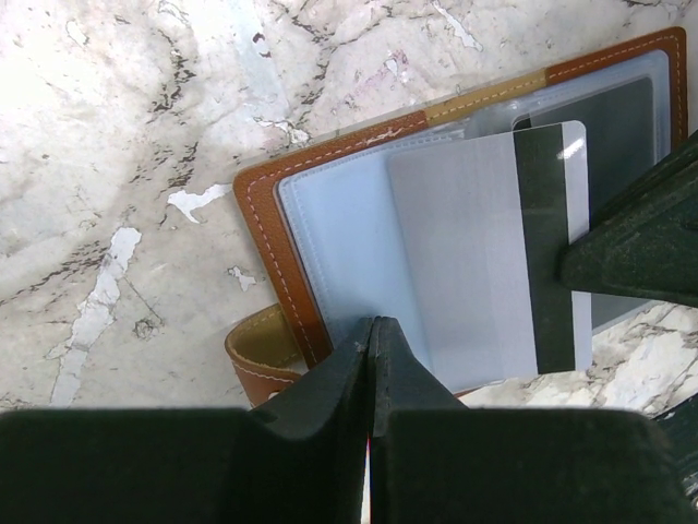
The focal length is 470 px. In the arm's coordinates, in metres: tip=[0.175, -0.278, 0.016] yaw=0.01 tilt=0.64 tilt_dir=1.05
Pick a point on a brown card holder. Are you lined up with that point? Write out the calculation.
Brown card holder: at (281, 335)
Going straight down, the gripper lands at: (365, 316)
Gap right in the image: about -0.028 m
Gap up in the image: about -0.001 m
Image right, in the arm's axes = (cos(yaw), sin(yaw)) = (cos(0.01), sin(0.01)) = (1.000, 0.010)
Image up, in the arm's axes = (-sin(yaw), cos(yaw)) = (-0.010, 1.000)
Move = gap right * image right + gap up * image up = -0.028 * (1.000, 0.010) + (-0.001) * (-0.010, 1.000) = (-0.028, -0.001) m
New position = tip + move = (0.175, -0.278) + (-0.028, -0.001) = (0.147, -0.279) m
Length of the move = sqrt((-0.028)^2 + (-0.001)^2) = 0.028 m
Lined up (within 0.02 m)? 0.028 >= 0.02, so no
